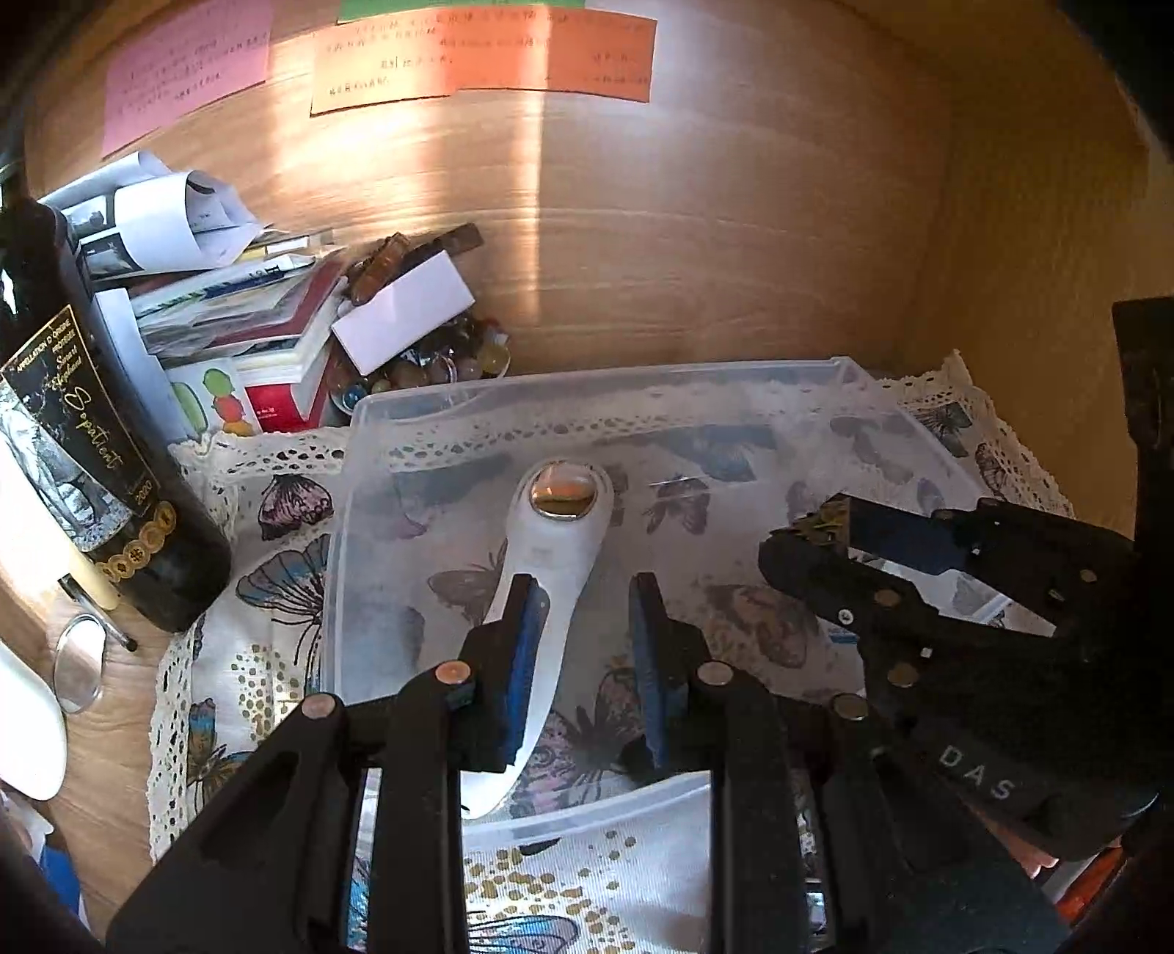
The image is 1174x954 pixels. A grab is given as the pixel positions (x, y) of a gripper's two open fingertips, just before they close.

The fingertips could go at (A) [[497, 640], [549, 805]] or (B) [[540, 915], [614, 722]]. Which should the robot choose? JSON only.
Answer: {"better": "B", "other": "finger_hits_object"}

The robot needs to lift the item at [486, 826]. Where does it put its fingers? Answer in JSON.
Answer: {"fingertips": [[572, 771], [599, 865]]}

